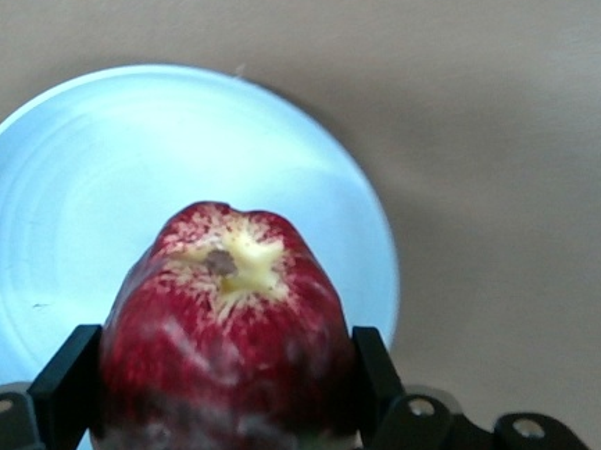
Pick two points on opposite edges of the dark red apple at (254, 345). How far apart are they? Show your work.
Physical size ≈ 5.7 cm
Opposite edges: (102, 345), (351, 345)
Size in pixels = 351 - 102 = 249 px
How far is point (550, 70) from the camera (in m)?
0.230
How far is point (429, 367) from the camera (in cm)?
26.7
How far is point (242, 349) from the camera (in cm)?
10.2
